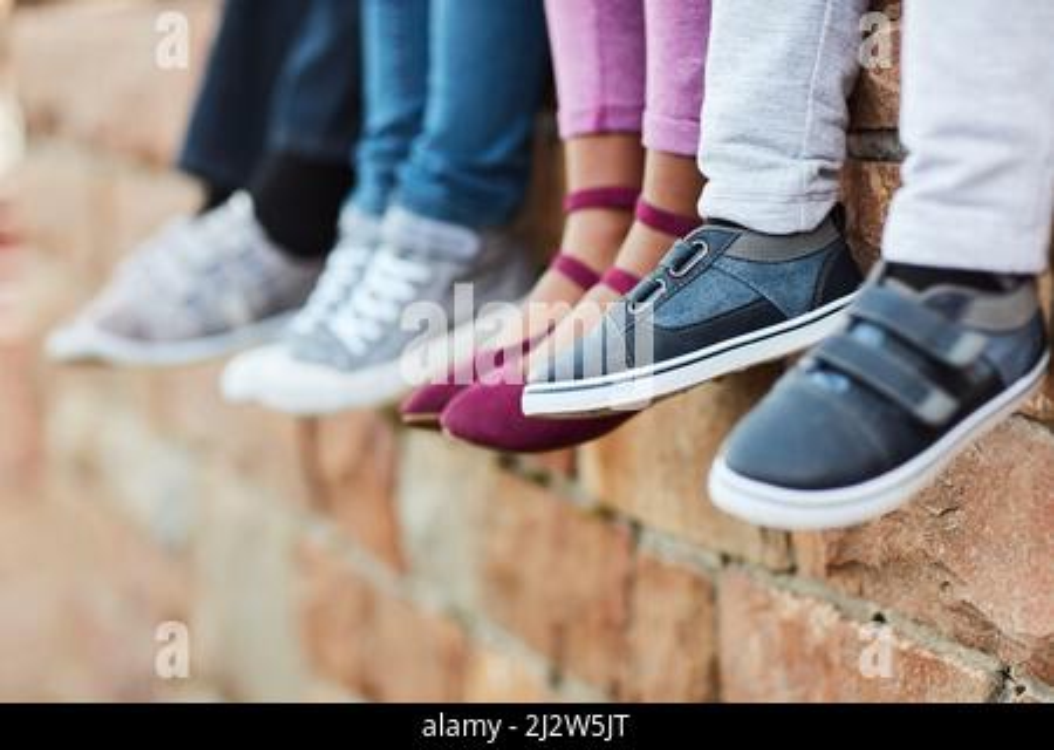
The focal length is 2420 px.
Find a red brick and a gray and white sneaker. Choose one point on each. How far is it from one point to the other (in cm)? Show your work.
Red brick: at (827, 655), depth ≈ 141.9 cm
Gray and white sneaker: at (397, 317), depth ≈ 147.9 cm
Offset in the image plane ≈ 32.4 cm
Depth offset = 147.9 - 141.9 = 6.0 cm
Total distance = sqrt(offset in the image plane^2 + depth offset^2) = sqrt(32.4^2 + 6.0^2) = 33.0 cm
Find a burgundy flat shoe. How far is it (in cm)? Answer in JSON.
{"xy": [493, 359], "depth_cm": 135.3}
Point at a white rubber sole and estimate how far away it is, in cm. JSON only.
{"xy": [682, 369], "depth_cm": 119.4}
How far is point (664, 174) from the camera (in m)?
1.257
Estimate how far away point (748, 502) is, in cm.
110.3
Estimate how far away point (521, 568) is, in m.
1.748
